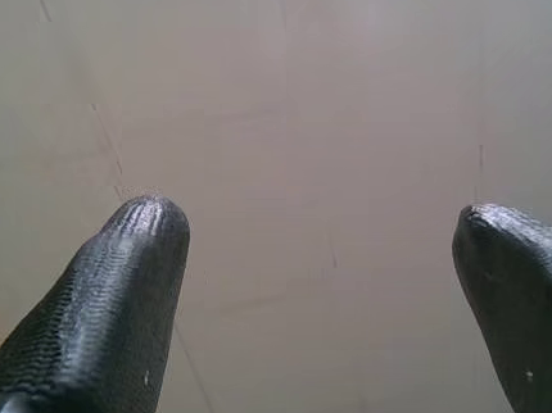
Give me the range from the camera to point (207, 25).
About 468 mm.

What's the camera depth reading for point (308, 132)?
About 548 mm.

Let me know how far beyond point (140, 218) point (114, 146) sits along the viewing direction.
About 438 mm.

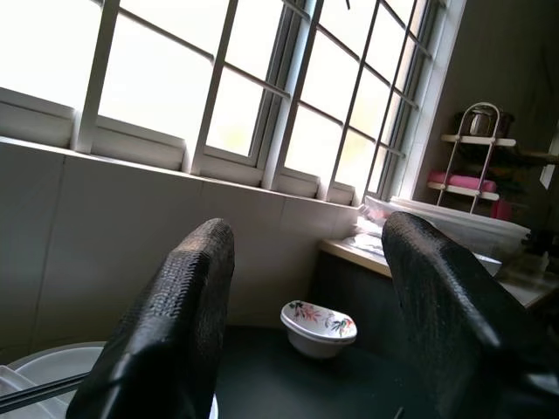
Give me the range from the camera to point (292, 318).
About 641 mm.

What's the camera depth reading for point (306, 278)?
About 832 mm.

Let me know how far beyond point (460, 292) point (391, 20) sits along the viewing direction.
About 917 mm.

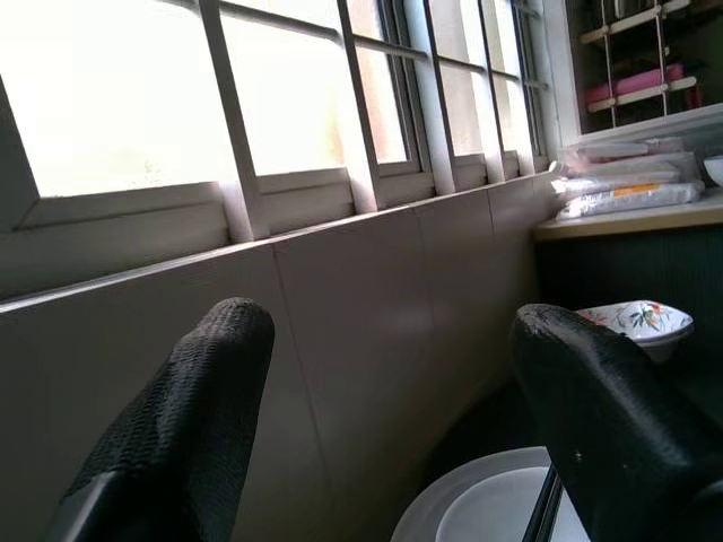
Give me the range from the camera to point (468, 171).
About 794 mm.

What's the camera depth reading for point (353, 277)?
About 396 mm.

Let me know how far beyond point (440, 165) point (624, 87) sits along the viewing direction.
About 370 mm.

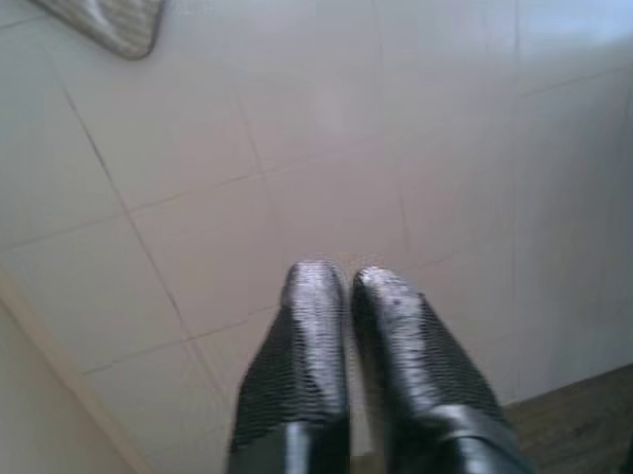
Give me the range from the camera to point (140, 177).
About 584 mm.

What's the camera depth reading for point (297, 382)?
About 59 mm.

